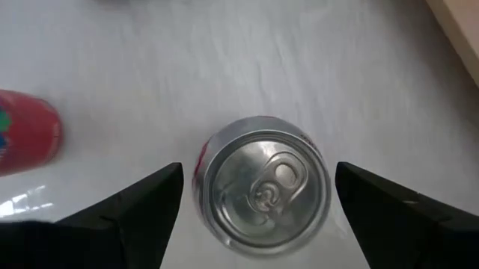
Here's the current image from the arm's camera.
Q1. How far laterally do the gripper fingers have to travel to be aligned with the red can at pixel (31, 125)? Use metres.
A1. 0.160 m to the left, approximately.

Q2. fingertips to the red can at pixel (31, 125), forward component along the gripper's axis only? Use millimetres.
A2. About 70 mm.

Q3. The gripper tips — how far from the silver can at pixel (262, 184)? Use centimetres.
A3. Distance is 0.5 cm.

